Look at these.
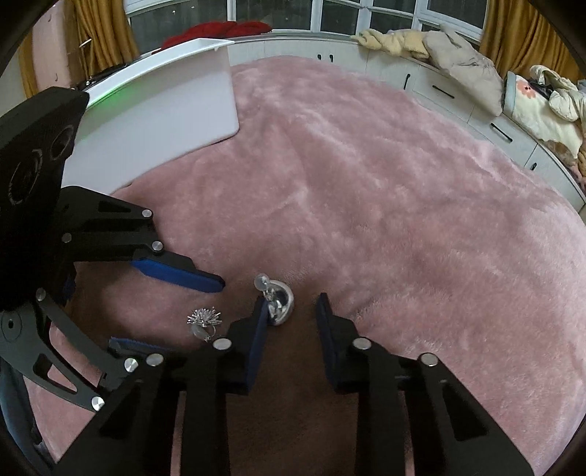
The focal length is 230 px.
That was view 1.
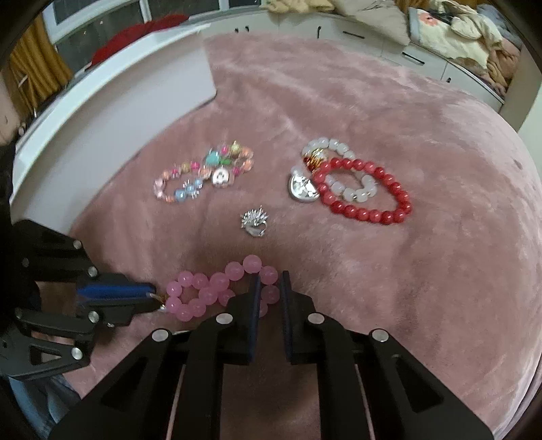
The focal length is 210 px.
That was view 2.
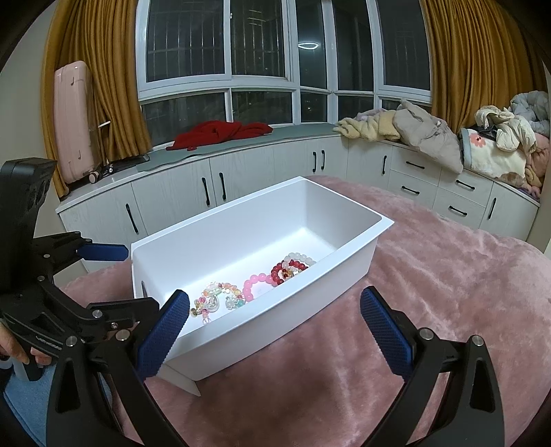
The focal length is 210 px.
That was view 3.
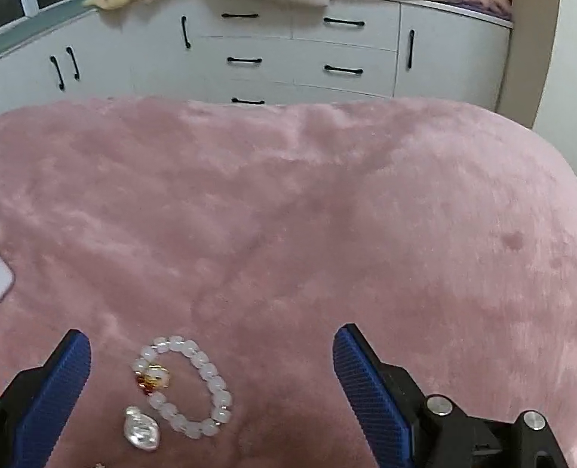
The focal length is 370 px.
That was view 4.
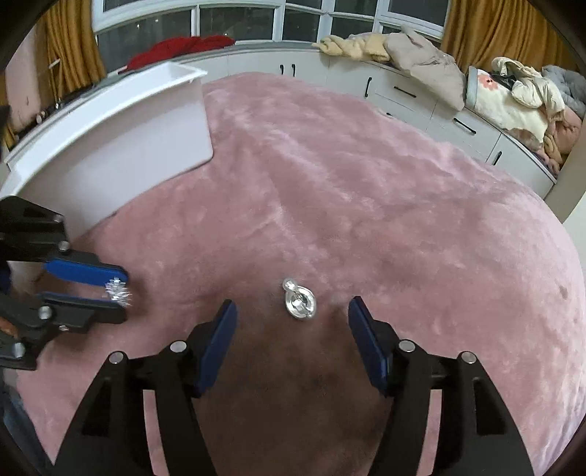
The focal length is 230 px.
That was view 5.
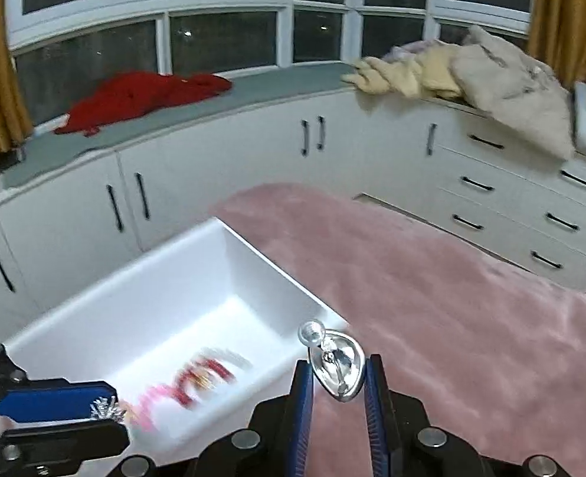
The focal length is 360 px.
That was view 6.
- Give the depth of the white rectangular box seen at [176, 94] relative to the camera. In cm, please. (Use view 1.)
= 13.2
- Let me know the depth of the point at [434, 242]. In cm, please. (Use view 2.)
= 10.6
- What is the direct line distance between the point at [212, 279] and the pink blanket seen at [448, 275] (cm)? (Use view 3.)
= 37.5
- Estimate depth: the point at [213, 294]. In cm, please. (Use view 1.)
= 12.0
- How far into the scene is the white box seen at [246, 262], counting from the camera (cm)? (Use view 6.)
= 34.0
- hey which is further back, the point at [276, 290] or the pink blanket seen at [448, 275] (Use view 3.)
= pink blanket seen at [448, 275]
